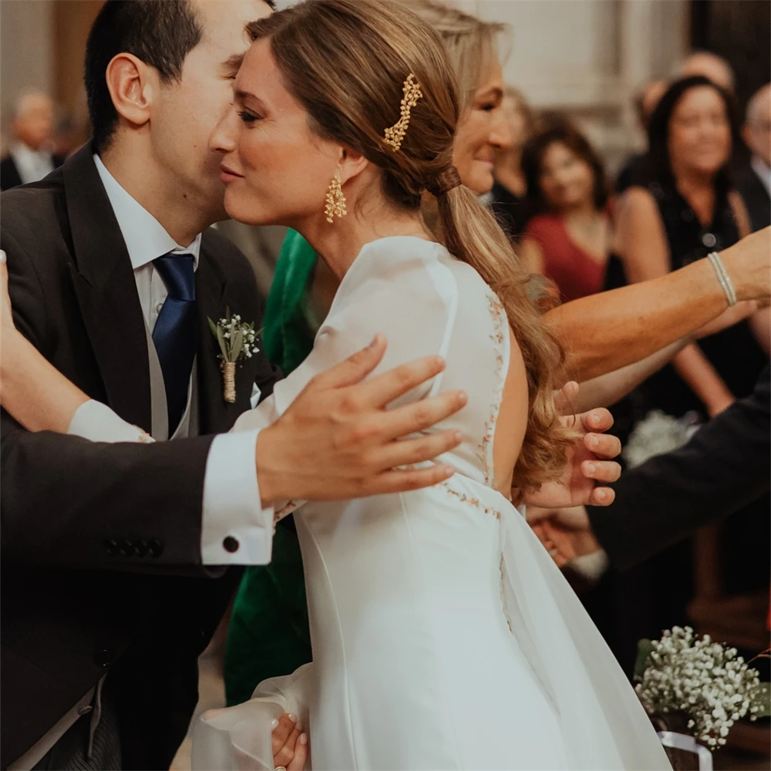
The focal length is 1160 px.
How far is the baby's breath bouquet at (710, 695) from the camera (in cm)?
251.4
